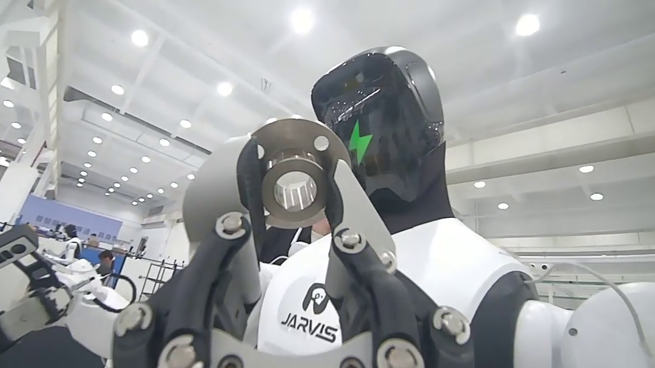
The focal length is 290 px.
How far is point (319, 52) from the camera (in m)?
4.99
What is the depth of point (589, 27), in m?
3.85
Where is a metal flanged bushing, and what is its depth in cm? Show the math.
Pixel: (299, 150)
Opposite edges: (296, 118), (312, 223)
Size in pixels = sqrt((312 - 296)**2 + (223 - 118)**2) = 106 px
Real size ~ 5.0 cm
Depth = focal length * real size / size in pixels = 290 * 5.0 / 106 = 13.7 cm
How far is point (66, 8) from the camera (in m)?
4.85
